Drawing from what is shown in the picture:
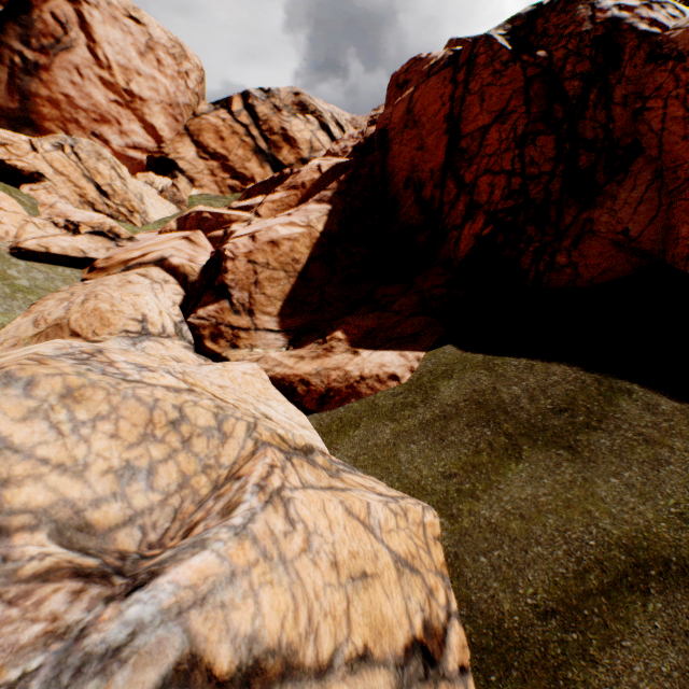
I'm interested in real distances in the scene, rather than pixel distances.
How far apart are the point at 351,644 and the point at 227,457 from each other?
266 cm

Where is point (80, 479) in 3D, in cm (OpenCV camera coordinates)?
(-278, 142, 362)

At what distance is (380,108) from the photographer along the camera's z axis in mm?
50938

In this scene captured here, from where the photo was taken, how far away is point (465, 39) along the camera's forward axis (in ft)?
137

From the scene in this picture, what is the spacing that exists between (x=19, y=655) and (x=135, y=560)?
3.68ft

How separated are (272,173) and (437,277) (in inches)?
1158

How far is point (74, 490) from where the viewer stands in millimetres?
3533

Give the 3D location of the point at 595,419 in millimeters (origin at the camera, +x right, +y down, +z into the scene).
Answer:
(6105, 1817, 8367)

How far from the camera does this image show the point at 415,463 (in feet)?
29.4

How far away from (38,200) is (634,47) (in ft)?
95.3

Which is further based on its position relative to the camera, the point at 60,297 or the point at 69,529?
the point at 60,297

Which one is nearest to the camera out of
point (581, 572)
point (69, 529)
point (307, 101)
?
point (69, 529)

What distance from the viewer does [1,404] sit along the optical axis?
3.61 metres

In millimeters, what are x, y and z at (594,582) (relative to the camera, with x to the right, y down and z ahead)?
(4467, 4256, 6148)

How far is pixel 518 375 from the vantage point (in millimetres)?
9906

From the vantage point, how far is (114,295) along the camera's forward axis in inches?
458

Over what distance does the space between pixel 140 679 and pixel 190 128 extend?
44955 millimetres

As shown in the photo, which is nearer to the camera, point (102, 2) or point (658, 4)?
point (658, 4)

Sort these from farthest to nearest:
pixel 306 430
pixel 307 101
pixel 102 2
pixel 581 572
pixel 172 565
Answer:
pixel 307 101, pixel 102 2, pixel 306 430, pixel 581 572, pixel 172 565

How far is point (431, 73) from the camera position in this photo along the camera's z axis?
17.6 metres

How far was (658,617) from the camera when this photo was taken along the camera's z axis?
5.69 m

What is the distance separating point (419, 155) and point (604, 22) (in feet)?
26.3

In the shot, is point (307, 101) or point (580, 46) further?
point (307, 101)
